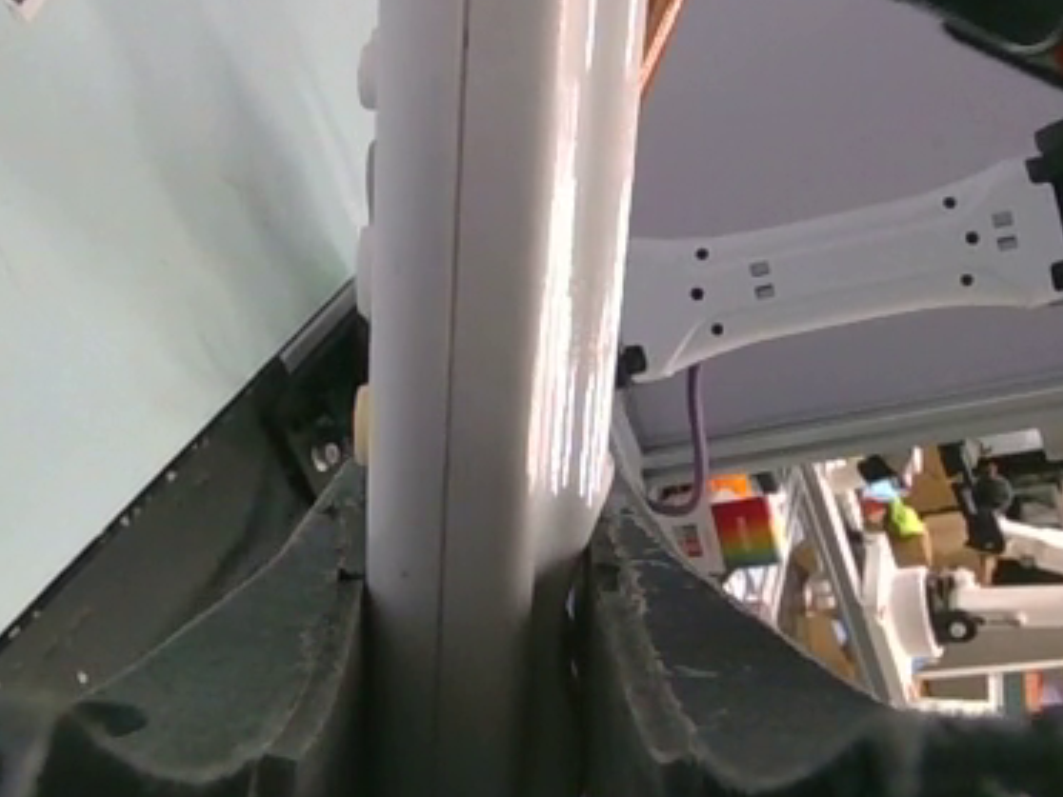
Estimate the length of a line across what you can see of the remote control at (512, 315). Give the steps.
Physical size ~ 2.2 cm
Edge pixels: (365, 309), (617, 320)
Apparent size = sqrt((617 - 365)**2 + (320 - 309)**2) = 252 px
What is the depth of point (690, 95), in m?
0.846
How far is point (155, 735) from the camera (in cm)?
7.0
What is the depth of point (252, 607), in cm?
9.8
